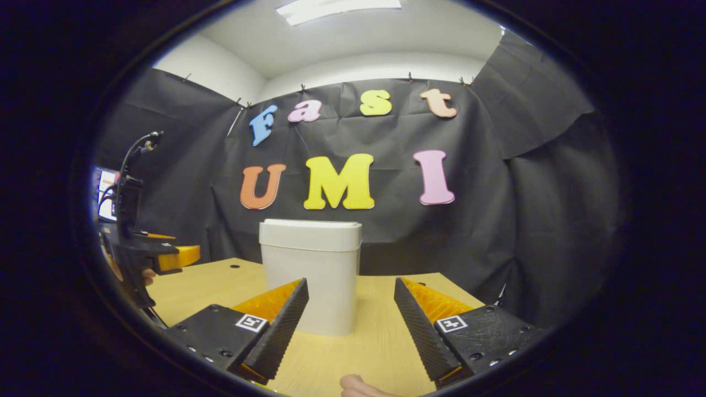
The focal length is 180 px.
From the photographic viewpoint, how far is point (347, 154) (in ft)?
2.868

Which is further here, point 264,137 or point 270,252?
point 264,137

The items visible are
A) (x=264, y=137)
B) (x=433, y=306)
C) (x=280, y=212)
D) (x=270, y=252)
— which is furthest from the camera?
(x=264, y=137)

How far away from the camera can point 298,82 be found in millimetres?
1180

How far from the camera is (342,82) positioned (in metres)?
0.982

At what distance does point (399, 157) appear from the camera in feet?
2.700

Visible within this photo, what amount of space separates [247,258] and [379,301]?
812 millimetres

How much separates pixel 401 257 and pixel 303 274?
0.582 m

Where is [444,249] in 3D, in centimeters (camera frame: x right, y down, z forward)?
(41.7, 23.2, 72.4)

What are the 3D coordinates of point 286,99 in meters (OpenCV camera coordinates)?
(-0.527, -0.928, 1.043)

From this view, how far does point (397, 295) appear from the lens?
0.137m

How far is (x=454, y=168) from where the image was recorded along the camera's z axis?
0.725 meters

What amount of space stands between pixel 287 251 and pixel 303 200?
2.006ft

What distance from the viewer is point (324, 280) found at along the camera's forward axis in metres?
0.282

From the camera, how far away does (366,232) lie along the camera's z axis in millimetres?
791

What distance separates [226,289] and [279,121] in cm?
115.0

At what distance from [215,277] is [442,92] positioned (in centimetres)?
166.6

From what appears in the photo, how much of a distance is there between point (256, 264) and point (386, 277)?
0.700 metres

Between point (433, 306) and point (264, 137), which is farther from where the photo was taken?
point (264, 137)

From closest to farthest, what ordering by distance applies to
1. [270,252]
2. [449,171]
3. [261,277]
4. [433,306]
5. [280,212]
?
[433,306] → [270,252] → [261,277] → [449,171] → [280,212]

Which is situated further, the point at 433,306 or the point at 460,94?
the point at 460,94

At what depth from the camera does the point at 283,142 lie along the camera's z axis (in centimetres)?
96.3

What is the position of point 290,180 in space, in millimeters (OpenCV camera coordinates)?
(-349, -159, 906)
